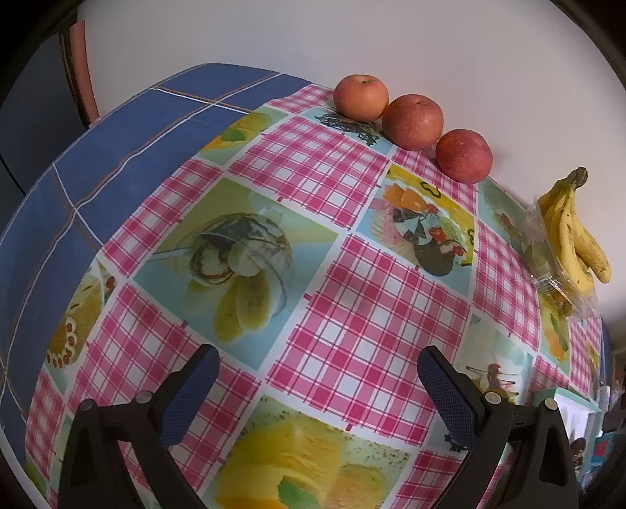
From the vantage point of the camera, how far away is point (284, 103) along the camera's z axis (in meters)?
0.254

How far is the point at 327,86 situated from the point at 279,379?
417 millimetres

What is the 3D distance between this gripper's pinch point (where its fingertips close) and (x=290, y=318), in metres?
0.030

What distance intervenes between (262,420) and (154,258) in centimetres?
13.7

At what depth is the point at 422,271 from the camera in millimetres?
184

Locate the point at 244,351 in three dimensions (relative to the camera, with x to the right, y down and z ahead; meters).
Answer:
(-0.045, 0.047, 0.140)

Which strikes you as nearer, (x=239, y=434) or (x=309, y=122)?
(x=239, y=434)

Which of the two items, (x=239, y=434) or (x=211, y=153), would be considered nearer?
(x=239, y=434)

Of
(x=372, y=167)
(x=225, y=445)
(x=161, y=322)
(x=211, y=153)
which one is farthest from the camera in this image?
(x=372, y=167)

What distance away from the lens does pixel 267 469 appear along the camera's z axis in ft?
0.366

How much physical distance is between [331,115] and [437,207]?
0.585 feet

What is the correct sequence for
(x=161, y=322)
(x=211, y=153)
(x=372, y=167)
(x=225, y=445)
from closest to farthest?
1. (x=225, y=445)
2. (x=161, y=322)
3. (x=211, y=153)
4. (x=372, y=167)

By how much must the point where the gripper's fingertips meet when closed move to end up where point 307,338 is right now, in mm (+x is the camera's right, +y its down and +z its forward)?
(-6, 6, 20)

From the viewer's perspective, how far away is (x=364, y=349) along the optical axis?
0.506 feet

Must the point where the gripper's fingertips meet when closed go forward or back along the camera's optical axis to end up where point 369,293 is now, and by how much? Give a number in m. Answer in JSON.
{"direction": "forward", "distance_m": 0.040}

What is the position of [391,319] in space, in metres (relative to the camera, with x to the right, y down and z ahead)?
(0.053, 0.031, 0.166)

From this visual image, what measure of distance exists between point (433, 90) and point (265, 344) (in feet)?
1.268

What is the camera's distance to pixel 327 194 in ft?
0.648

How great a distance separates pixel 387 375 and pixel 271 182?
17.8 centimetres

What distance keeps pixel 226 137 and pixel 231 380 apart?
23.0cm

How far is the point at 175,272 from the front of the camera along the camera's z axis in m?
0.150

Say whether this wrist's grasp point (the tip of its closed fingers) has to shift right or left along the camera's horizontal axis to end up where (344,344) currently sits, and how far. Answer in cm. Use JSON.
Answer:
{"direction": "right", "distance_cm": 1.9}

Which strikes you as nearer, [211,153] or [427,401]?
[427,401]

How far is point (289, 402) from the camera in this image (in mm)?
133

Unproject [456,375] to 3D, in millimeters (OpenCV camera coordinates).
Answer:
(55, 39, 77)

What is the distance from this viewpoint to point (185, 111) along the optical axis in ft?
0.761

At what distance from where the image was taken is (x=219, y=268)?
0.158 m
